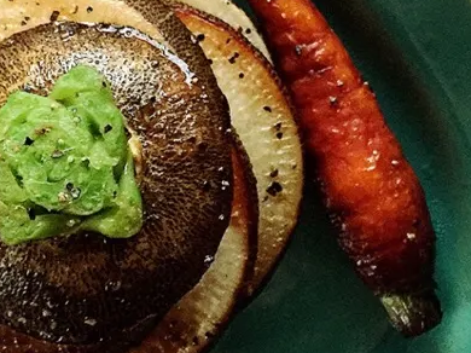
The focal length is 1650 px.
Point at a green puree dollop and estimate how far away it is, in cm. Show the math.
Pixel: (59, 162)
Opposite edges: (29, 92), (86, 231)
Apparent size = √((86 − 29)² + (231 − 92)²) = 150 px
Real size ≈ 3.2 cm
Depth = focal length × real size / apparent size = 1650 × 3.2 / 150 = 35.2 cm
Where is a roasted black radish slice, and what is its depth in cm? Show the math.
Pixel: (83, 261)
Opposite edges: (52, 339), (120, 27)
Apparent size = √((120 − 52)² + (339 − 27)²) = 319 px
Real size ≈ 7.3 cm
Depth = focal length × real size / apparent size = 1650 × 7.3 / 319 = 37.8 cm
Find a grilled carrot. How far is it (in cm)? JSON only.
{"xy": [326, 105], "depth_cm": 44.2}
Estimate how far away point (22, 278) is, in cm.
37.0
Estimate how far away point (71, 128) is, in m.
0.35
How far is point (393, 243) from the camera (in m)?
0.44
